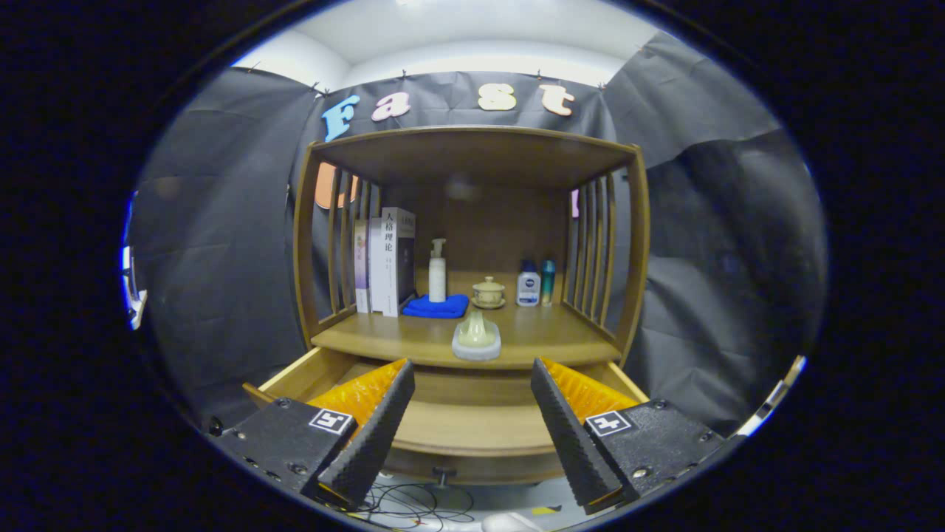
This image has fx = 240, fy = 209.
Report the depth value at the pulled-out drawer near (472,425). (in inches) Approximately 11.0 in
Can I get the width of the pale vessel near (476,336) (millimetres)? Approximately 72 mm
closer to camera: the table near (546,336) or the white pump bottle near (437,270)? The table
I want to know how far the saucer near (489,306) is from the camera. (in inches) Approximately 23.1 in
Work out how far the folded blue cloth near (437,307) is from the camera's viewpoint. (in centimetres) Approximately 52.4 cm
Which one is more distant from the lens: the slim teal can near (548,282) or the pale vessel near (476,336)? The slim teal can
